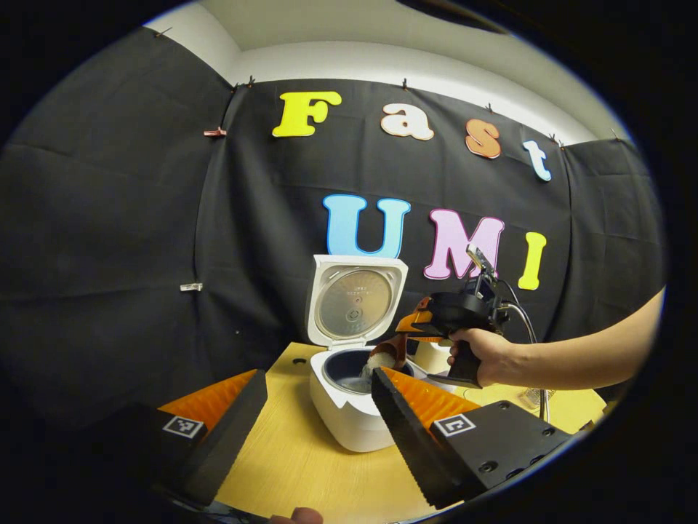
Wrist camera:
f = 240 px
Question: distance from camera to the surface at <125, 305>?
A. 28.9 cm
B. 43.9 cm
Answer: B

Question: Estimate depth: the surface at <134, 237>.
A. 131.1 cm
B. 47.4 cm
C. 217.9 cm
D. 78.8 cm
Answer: B

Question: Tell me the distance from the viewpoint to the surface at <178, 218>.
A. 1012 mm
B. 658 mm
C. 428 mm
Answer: B

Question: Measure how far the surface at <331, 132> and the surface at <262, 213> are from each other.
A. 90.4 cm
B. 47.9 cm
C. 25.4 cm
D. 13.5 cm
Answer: B

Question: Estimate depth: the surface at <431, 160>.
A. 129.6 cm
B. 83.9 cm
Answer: B

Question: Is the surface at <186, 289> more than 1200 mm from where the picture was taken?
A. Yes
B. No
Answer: B

